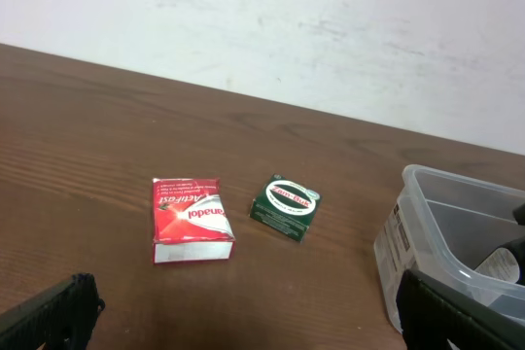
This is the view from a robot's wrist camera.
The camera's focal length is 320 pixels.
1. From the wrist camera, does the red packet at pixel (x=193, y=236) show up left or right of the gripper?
Left.
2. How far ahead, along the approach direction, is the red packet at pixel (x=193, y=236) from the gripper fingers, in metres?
0.146 metres.
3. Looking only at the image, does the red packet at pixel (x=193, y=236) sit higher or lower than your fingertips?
Higher.
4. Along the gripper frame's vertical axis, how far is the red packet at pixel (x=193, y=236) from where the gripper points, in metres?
Down 0.092 metres.
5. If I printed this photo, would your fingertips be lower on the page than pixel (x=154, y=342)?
No.
